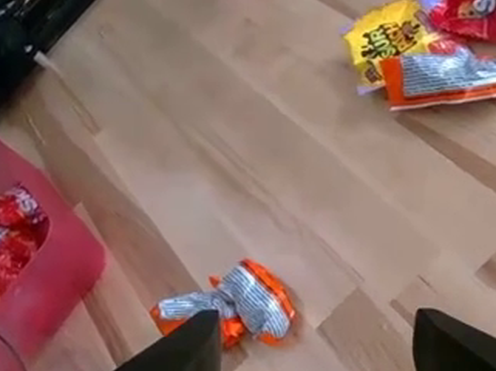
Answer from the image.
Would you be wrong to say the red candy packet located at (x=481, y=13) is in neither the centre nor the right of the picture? yes
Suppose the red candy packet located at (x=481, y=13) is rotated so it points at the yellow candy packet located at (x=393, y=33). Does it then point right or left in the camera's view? left
